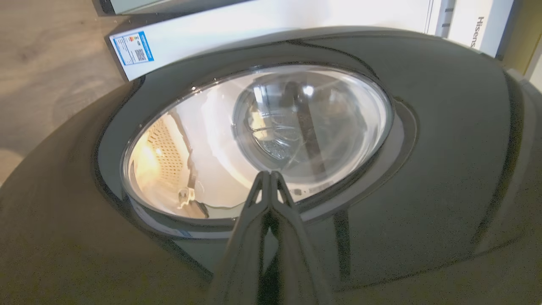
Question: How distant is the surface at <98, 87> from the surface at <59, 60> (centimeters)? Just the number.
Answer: 9.1

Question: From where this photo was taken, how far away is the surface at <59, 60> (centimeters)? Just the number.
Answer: 42.0

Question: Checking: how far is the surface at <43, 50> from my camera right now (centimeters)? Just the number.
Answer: 39.3

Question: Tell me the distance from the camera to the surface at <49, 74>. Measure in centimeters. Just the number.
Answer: 40.4

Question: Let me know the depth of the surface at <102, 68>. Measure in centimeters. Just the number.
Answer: 50.2

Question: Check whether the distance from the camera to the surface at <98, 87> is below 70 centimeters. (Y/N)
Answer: Y

